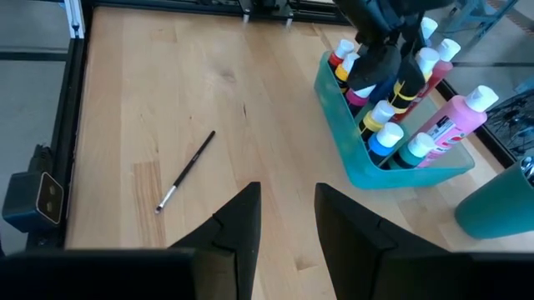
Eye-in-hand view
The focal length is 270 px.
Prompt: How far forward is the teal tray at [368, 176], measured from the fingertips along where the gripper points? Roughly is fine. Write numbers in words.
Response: twenty-four centimetres

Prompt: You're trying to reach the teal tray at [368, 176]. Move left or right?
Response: right

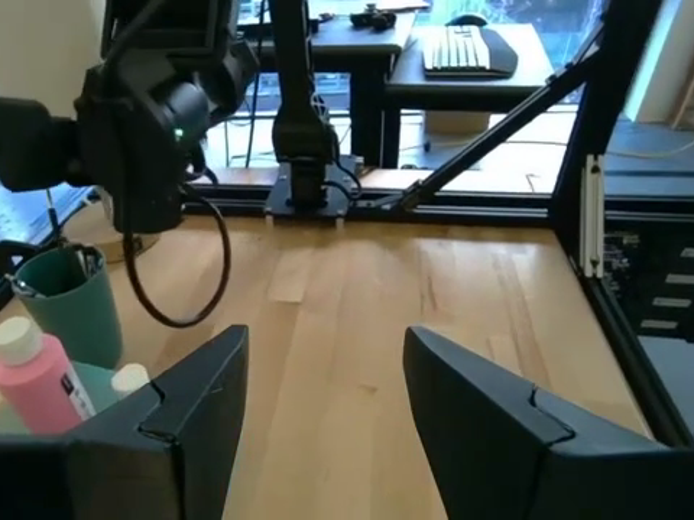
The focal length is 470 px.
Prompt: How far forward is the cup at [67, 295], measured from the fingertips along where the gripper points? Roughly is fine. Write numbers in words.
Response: twenty-nine centimetres

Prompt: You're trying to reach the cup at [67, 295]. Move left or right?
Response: left

